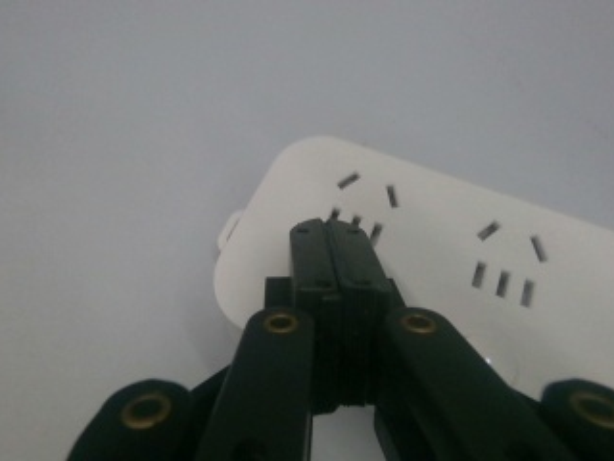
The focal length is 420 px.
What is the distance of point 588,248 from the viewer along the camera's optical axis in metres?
0.119

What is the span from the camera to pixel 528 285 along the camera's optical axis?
0.114 m

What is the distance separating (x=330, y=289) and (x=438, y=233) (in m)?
0.056

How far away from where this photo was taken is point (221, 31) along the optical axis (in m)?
0.205

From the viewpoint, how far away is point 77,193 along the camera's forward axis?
15.9 centimetres

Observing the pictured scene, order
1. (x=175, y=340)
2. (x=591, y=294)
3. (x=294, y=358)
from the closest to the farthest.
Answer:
(x=294, y=358) < (x=591, y=294) < (x=175, y=340)

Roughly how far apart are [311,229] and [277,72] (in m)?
0.121

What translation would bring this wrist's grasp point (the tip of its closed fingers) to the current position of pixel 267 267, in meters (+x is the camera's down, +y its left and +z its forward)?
(0.004, 0.012, 0.001)

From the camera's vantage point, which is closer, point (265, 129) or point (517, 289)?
point (517, 289)

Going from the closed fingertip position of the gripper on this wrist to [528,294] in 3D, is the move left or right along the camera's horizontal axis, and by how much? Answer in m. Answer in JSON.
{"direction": "right", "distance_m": 0.056}

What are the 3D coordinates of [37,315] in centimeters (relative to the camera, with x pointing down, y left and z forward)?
(2.9, 9.2, 13.6)

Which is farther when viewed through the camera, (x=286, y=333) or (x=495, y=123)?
(x=495, y=123)

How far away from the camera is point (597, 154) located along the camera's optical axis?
0.175m

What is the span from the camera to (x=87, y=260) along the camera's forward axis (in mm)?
146

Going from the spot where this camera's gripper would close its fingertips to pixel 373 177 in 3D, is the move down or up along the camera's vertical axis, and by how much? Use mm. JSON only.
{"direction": "up", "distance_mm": 22}

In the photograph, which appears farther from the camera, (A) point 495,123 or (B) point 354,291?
(A) point 495,123

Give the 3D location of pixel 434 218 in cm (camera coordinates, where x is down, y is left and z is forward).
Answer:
(-0.4, -3.6, 12.2)

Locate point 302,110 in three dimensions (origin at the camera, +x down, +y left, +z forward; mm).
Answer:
(-52, 2, 182)

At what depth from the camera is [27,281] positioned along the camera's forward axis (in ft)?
0.464

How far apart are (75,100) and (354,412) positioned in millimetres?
173

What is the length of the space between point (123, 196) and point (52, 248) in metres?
0.032

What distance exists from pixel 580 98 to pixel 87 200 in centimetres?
21.2

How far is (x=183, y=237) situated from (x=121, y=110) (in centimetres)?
7.2

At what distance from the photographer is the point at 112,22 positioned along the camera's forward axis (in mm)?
207

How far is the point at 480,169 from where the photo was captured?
6.71 inches

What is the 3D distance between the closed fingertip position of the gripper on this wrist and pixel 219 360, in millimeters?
50

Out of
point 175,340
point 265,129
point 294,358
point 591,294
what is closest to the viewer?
point 294,358
